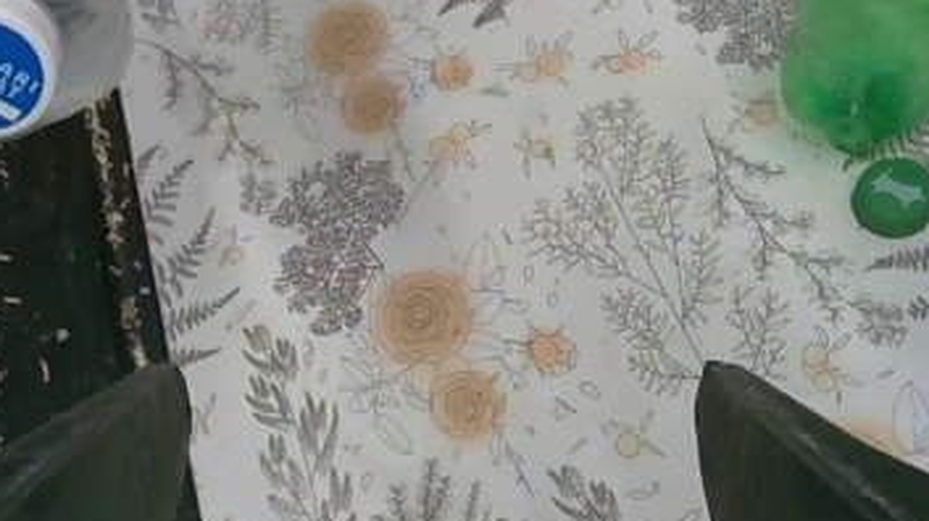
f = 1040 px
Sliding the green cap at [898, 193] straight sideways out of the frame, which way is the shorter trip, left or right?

right

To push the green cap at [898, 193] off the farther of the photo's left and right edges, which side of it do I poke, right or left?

right

